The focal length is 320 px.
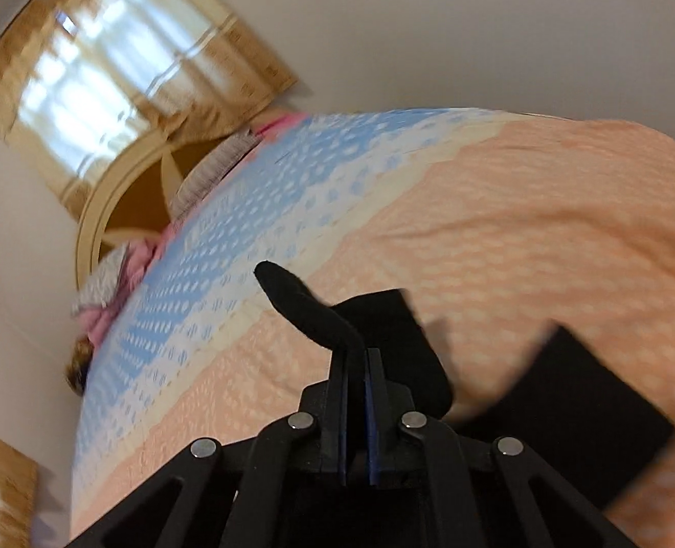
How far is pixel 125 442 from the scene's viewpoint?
464 millimetres

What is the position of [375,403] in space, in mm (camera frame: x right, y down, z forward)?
(11, 38, 88)

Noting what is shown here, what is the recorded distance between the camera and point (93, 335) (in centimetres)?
120.4

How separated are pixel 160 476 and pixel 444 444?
0.070 m

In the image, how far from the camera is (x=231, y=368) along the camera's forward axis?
0.364 meters

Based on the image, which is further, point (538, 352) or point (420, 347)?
point (420, 347)

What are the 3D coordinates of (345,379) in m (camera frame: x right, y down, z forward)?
(0.003, 0.037, 0.106)

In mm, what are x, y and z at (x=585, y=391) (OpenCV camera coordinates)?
(136, 66, 125)

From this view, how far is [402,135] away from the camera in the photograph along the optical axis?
1.585 feet

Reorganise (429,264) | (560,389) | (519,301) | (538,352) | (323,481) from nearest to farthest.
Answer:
(323,481), (560,389), (538,352), (519,301), (429,264)

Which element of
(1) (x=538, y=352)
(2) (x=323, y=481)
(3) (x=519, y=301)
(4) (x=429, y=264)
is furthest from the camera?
(4) (x=429, y=264)

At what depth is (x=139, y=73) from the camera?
3.948ft

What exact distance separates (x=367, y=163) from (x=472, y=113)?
0.193m

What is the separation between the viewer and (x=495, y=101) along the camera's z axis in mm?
994

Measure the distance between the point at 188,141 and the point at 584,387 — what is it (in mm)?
1810

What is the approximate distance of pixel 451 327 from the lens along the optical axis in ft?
0.685

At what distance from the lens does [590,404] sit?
11.9 cm

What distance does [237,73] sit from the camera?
1.397 m

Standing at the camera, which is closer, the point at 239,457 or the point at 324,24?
the point at 239,457

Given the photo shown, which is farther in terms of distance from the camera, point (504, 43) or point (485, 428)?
point (504, 43)

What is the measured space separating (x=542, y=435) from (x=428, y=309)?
12.8cm

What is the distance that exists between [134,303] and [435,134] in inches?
46.80

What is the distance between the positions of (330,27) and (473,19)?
0.829 meters
